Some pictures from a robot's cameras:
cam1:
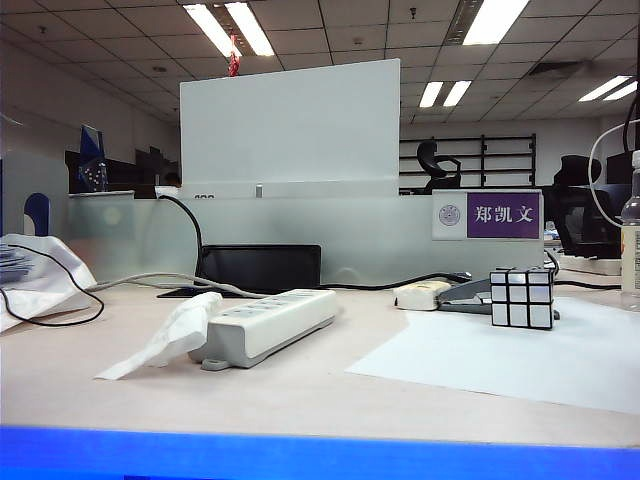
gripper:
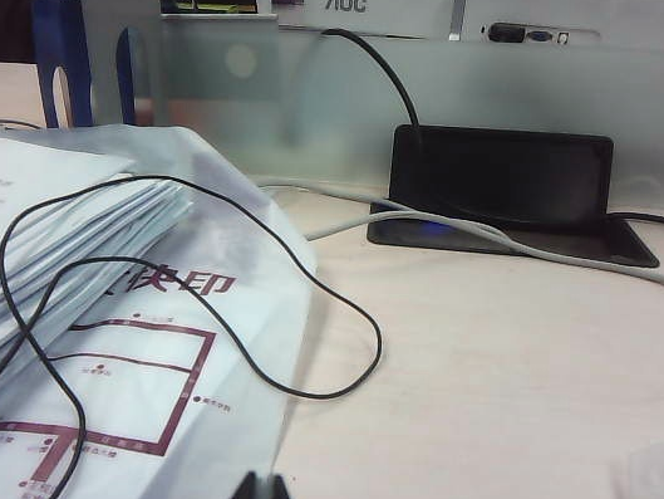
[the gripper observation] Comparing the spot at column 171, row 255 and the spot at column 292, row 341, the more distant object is the spot at column 171, row 255.
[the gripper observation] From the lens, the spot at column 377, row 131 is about 25 inches away.
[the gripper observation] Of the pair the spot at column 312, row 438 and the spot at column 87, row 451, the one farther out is the spot at column 312, row 438.
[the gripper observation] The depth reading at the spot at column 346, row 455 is 12 inches.
